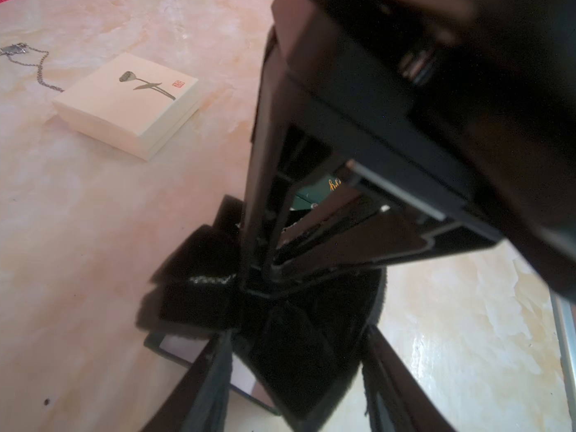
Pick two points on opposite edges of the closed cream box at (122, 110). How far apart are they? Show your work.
Real span ~ 9.1 cm
Edge pixels: (108, 144), (145, 59)
Span in the image = sqrt((145 - 108)**2 + (144 - 59)**2) = 93 px
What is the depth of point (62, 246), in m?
0.20
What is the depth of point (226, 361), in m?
0.09
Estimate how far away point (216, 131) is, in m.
0.29
